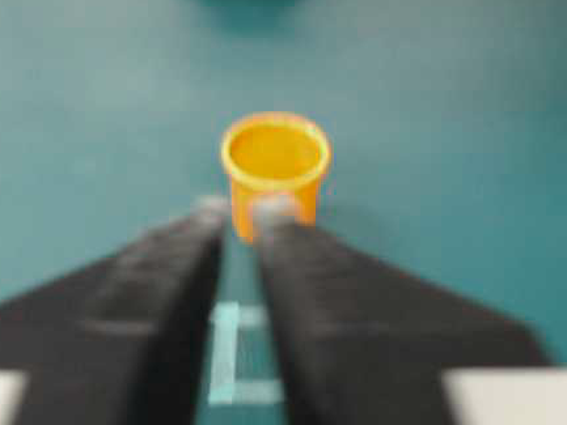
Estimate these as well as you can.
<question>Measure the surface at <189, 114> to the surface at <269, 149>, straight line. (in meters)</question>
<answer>Approx. 0.108 metres</answer>
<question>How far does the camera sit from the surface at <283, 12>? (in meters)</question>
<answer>Approx. 0.666 metres</answer>
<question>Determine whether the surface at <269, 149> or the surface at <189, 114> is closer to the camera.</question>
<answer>The surface at <269, 149></answer>
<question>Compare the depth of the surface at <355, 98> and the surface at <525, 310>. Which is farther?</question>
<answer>The surface at <355, 98></answer>
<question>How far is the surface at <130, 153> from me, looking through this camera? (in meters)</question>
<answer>Approx. 0.543 metres</answer>
